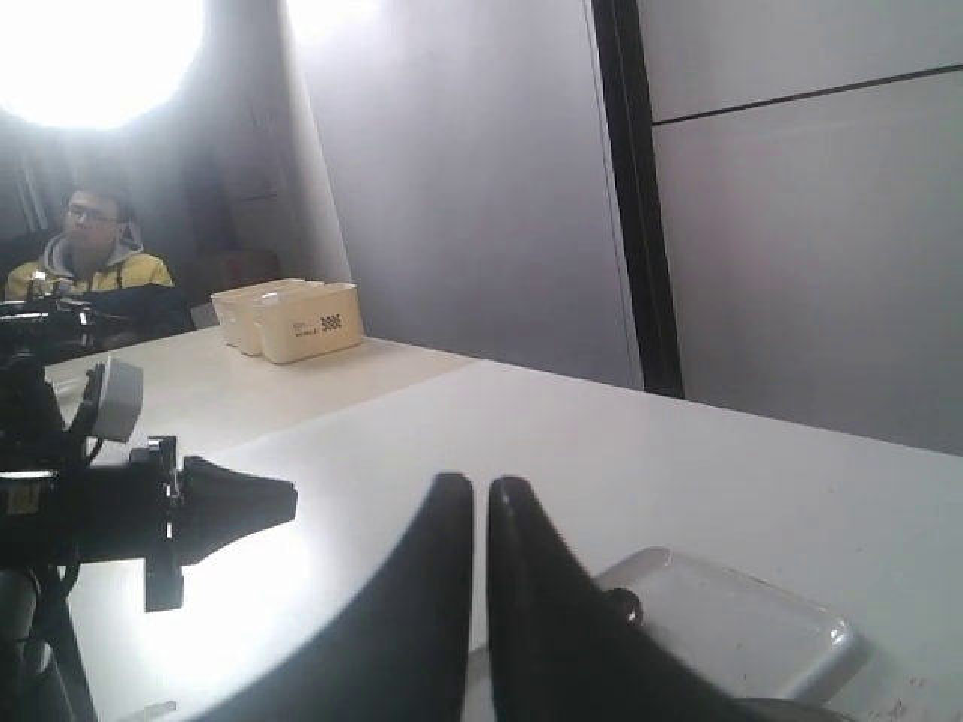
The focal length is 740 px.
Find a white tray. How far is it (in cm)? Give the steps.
Location: (757, 640)
Opposite edges: (599, 576), (846, 680)
Size in the image = sqrt((846 - 599)^2 + (680 - 576)^2) = 268 px
Real size ≈ 20.2 cm
Depth = focal length * real size / size in the image = 740 * 20.2 / 268 = 55.8 cm
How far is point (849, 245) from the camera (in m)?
1.25
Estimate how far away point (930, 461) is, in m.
0.73
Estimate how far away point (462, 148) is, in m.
2.05
